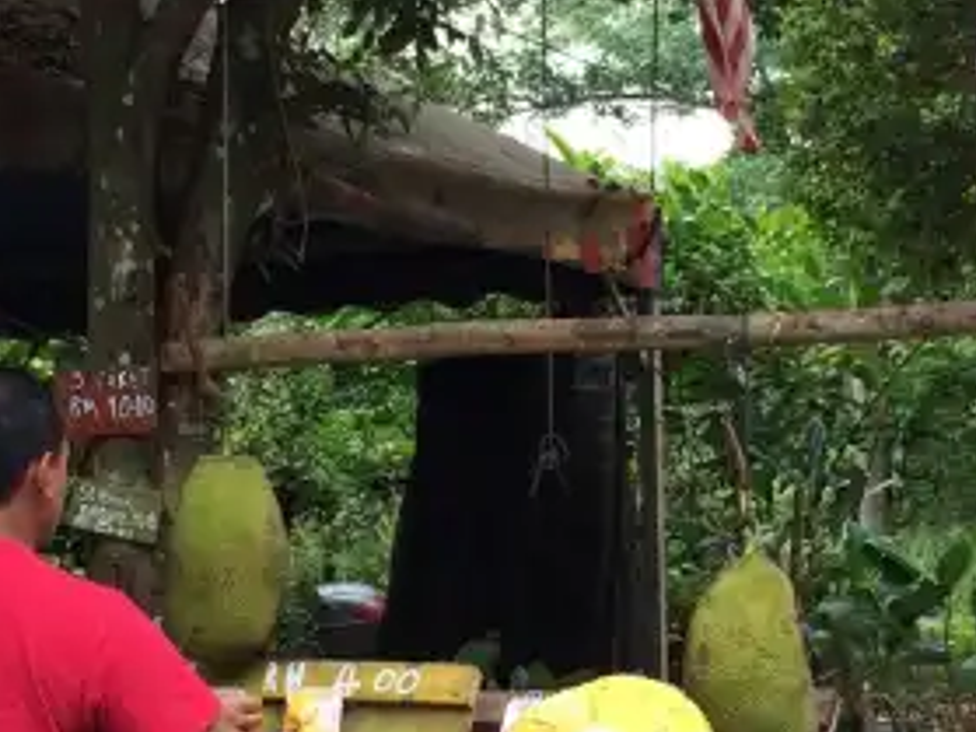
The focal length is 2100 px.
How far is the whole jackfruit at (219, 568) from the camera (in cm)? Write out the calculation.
Opposite edges: (226, 454), (226, 680)
Actual span ≈ 40.2 cm
Span in the image = 680 − 454 = 226 px
Distance = focal length × actual span ÷ span in the image = 2100 × 40.2 ÷ 226 = 373.5 cm
